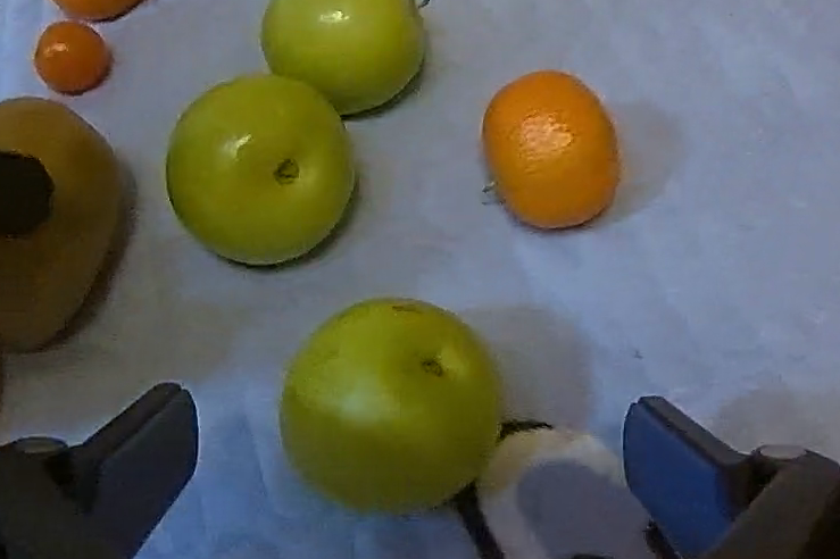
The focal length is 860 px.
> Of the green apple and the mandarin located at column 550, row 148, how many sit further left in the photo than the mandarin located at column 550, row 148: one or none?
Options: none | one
one
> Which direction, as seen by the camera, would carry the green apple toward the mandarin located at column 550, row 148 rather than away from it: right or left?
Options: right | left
right
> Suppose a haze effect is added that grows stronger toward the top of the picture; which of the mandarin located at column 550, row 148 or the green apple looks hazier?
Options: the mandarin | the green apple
the mandarin
